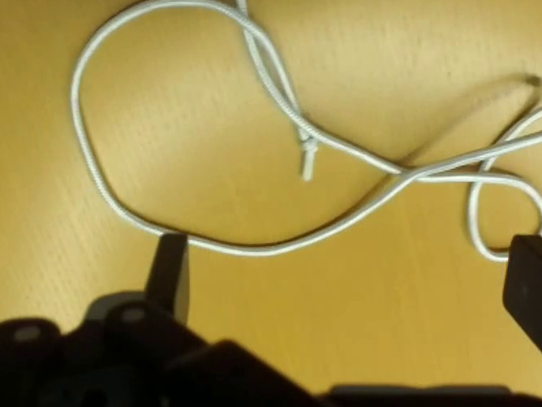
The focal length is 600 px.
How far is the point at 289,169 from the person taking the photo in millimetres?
392

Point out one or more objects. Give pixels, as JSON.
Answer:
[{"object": "rope", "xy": [251, 251]}]

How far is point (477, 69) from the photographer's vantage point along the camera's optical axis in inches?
14.73

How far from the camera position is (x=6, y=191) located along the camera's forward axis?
1.256 ft

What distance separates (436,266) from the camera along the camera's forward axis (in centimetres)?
43.3

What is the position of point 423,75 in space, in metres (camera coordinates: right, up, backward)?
(0.095, 0.080, -0.373)

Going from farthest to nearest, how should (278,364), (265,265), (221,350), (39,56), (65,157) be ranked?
(278,364) > (265,265) > (65,157) > (39,56) > (221,350)

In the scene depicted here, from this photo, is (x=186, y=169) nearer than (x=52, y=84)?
No

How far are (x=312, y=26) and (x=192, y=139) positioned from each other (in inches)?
4.02

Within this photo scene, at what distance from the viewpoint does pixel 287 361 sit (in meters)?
0.46

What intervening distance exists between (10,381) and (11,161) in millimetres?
312

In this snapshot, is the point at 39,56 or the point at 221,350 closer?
the point at 221,350

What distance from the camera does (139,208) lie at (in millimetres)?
395

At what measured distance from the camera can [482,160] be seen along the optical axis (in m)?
0.40

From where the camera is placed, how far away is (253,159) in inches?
15.23

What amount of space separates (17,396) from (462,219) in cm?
37.0

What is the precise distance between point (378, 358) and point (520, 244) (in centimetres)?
32.3

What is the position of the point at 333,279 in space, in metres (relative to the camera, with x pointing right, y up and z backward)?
(0.044, -0.053, -0.431)
